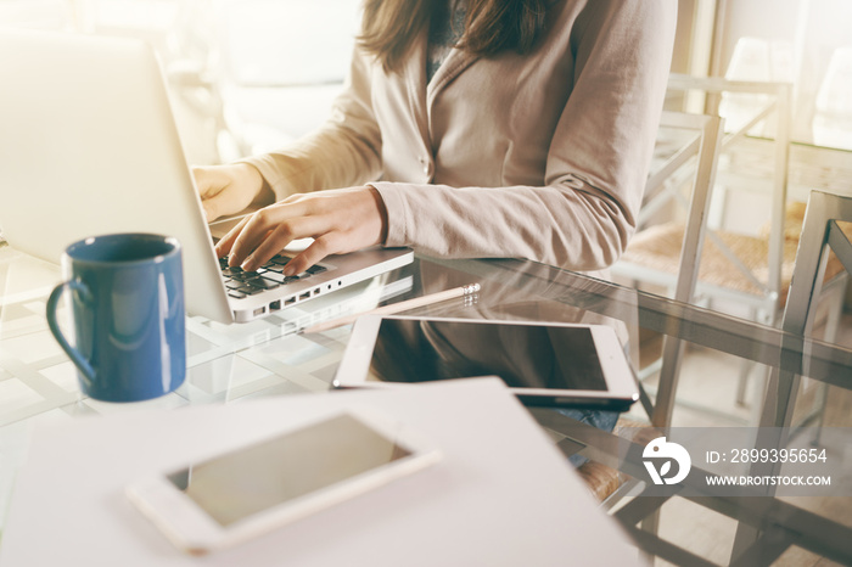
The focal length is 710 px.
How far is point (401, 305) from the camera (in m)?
0.640
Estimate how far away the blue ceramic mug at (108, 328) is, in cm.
43.9
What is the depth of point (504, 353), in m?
0.516
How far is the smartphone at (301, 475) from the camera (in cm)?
31.4
